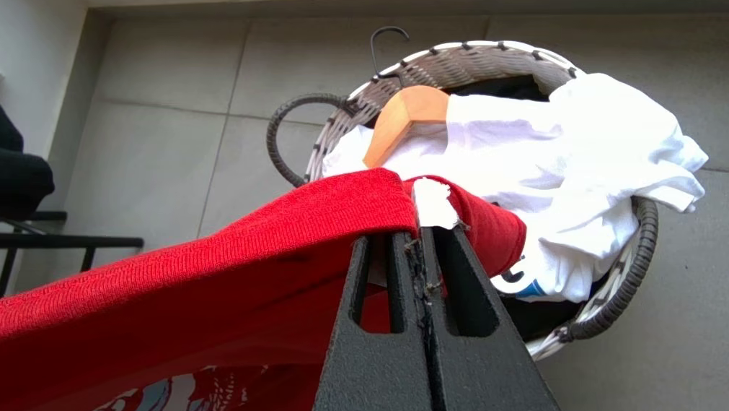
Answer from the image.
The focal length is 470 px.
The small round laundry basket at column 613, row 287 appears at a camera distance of 395 millimetres.
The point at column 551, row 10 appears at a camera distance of 826 millimetres.
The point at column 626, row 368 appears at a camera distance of 702 millimetres.
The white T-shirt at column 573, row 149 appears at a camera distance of 434 millimetres.
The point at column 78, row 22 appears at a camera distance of 1454 millimetres.
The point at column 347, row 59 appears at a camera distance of 1045 millimetres.
